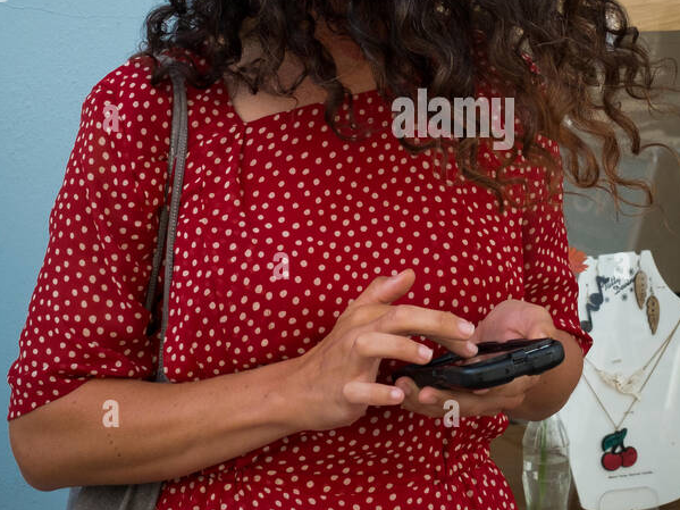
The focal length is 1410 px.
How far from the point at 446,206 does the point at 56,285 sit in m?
0.36

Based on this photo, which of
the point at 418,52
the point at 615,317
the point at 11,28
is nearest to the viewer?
the point at 418,52

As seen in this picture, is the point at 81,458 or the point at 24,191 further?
the point at 24,191

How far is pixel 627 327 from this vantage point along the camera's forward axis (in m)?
2.48

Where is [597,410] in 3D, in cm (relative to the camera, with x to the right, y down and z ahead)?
(45, 27, 246)

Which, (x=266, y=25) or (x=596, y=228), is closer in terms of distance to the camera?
(x=266, y=25)

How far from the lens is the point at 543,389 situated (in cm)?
147

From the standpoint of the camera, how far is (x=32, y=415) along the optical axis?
129 centimetres

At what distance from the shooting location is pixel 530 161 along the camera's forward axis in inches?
55.7

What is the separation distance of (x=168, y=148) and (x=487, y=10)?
318mm

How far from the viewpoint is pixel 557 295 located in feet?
4.84

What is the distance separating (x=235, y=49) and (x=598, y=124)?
0.41 meters

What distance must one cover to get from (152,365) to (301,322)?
0.51 ft

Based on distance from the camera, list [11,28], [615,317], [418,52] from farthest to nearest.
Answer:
[615,317]
[11,28]
[418,52]

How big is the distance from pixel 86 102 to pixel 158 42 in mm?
100

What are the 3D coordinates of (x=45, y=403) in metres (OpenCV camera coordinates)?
(-0.26, 0.13, 1.28)

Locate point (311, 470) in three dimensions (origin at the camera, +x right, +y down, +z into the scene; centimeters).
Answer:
(-3, 20, 131)

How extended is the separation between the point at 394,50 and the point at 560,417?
131cm

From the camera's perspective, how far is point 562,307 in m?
1.48

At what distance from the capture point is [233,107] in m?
1.33

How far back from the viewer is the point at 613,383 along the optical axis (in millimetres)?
2471

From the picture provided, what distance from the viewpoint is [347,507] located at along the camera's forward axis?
1307 millimetres

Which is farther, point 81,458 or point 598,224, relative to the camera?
point 598,224
